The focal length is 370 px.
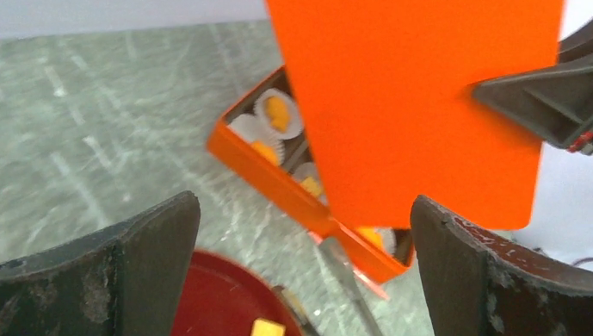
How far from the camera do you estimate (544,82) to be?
25.4 centimetres

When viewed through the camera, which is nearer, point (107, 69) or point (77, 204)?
point (77, 204)

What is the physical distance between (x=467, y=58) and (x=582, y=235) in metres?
0.667

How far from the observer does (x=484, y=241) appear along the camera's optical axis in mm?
92

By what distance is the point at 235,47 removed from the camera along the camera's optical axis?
652 millimetres

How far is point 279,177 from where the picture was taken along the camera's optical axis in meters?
0.480

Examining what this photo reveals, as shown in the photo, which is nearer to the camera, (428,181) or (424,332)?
(428,181)

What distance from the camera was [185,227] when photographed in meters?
0.138

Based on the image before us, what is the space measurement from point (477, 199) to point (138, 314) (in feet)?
1.045

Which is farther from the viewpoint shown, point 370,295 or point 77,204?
point 370,295

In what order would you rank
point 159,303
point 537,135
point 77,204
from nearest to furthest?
point 159,303, point 537,135, point 77,204

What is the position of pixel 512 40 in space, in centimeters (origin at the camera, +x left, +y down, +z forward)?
(-15.0, -8.8, 24.5)

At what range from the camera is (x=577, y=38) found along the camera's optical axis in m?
0.260

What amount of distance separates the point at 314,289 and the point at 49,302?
429 millimetres

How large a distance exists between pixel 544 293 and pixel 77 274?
88 millimetres

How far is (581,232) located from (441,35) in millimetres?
686

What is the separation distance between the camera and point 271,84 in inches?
23.29

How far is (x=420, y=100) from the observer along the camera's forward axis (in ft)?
0.954

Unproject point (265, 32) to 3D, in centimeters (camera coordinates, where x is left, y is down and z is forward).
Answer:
(5.9, -26.4, 71.8)

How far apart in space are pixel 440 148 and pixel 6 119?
445mm

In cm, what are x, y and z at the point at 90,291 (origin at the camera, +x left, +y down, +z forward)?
(4.4, 2.6, 8.3)

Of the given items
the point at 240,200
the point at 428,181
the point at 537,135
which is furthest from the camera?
the point at 240,200

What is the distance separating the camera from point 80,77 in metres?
0.478
